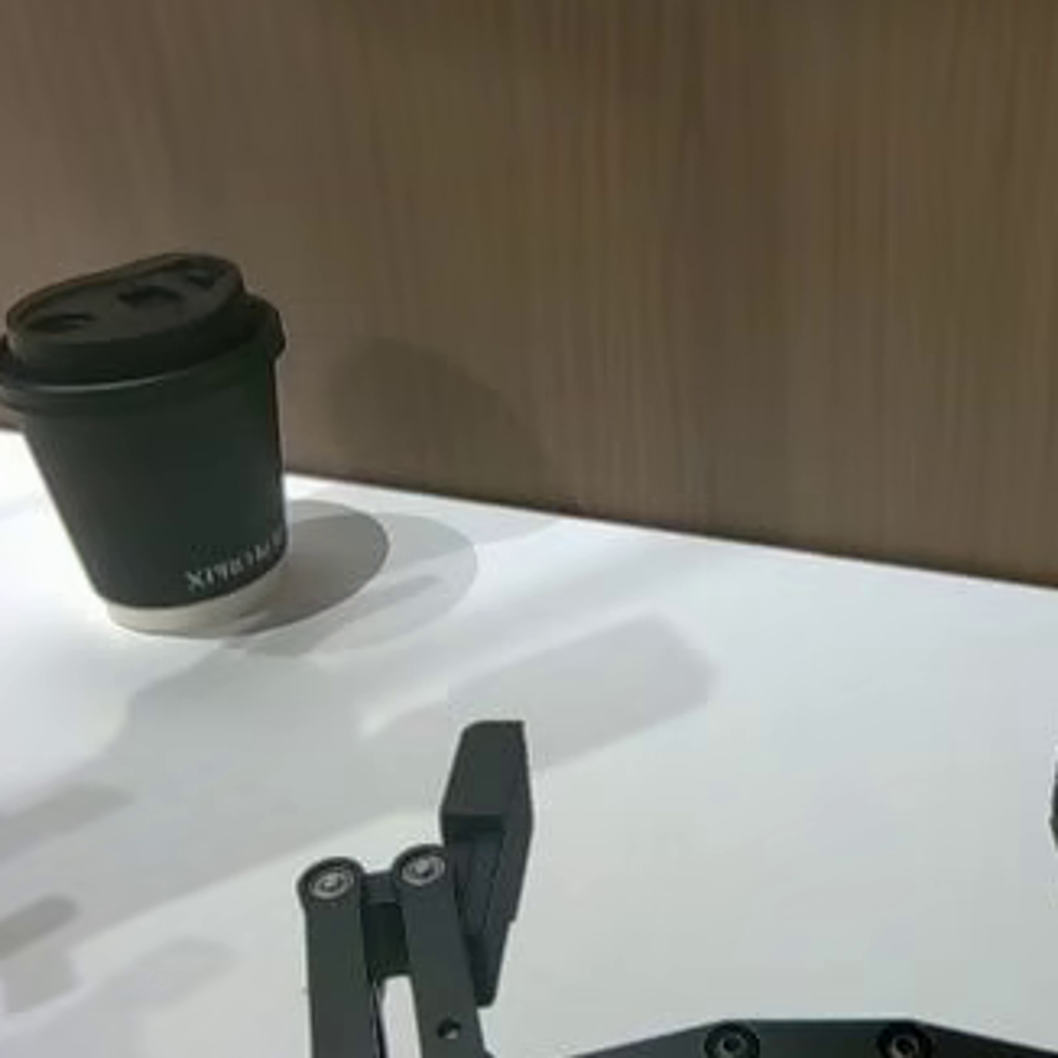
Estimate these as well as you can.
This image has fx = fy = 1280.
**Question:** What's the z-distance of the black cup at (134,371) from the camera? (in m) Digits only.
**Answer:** 0.374

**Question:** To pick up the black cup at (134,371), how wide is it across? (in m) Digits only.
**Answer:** 0.071

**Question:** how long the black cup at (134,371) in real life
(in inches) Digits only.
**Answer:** 4.7

